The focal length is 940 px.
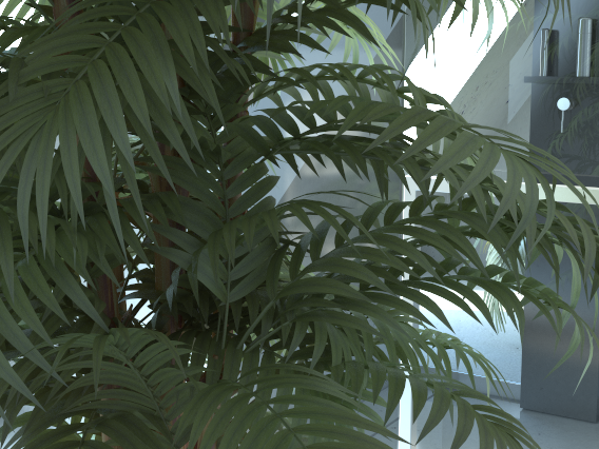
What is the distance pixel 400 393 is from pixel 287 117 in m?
0.26

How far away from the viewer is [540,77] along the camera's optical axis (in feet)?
6.26

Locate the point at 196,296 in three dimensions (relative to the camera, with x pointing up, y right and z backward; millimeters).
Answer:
(-62, -88, -808)

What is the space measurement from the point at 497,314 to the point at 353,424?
1.39 m

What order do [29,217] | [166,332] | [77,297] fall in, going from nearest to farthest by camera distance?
[29,217], [77,297], [166,332]

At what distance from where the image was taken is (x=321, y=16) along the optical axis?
0.88 metres

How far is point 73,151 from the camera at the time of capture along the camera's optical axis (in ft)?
2.07

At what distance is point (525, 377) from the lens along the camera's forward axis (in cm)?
202

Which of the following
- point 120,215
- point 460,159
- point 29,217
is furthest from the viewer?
point 120,215

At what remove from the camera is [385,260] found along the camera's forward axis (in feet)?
2.69

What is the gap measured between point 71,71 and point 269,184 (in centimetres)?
22

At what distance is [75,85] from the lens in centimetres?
67

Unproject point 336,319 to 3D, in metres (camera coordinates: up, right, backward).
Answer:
(-0.09, 0.03, -0.84)

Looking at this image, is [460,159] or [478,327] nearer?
[460,159]

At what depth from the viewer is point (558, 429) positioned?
6.53 feet

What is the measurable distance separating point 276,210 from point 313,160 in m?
1.45

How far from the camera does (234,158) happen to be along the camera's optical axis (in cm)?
96

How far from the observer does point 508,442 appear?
0.77 m

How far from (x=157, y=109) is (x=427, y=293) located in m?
1.47

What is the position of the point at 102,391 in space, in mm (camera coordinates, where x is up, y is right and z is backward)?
(-149, -175, -850)

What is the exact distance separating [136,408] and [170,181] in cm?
27

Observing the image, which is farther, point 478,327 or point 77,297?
point 478,327

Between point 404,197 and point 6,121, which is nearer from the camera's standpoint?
point 6,121
